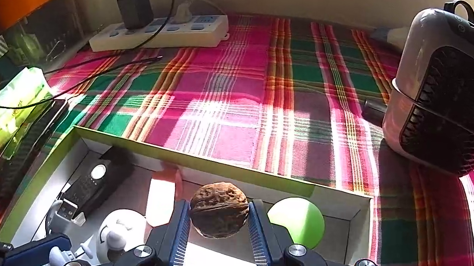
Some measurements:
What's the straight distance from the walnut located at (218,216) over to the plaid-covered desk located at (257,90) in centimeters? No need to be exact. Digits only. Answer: 17
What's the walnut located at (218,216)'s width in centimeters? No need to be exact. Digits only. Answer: 3
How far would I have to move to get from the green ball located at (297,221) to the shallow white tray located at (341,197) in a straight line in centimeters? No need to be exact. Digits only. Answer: 3
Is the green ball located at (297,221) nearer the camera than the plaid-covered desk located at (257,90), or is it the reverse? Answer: green ball
